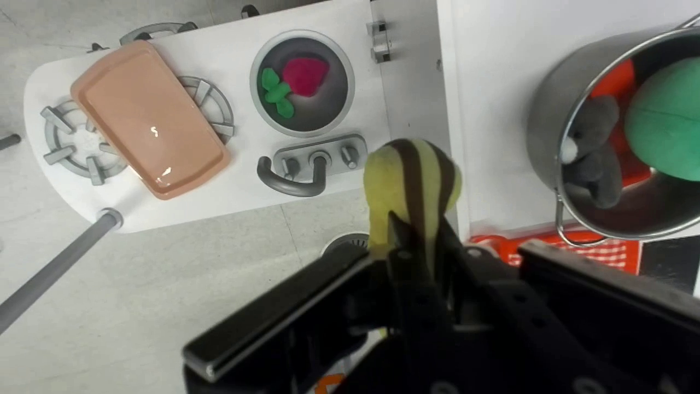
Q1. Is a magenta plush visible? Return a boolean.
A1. True

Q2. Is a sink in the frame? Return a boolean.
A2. True

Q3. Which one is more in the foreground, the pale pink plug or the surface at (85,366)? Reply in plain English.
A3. I can't tell, because I don't see any pale pink plug.

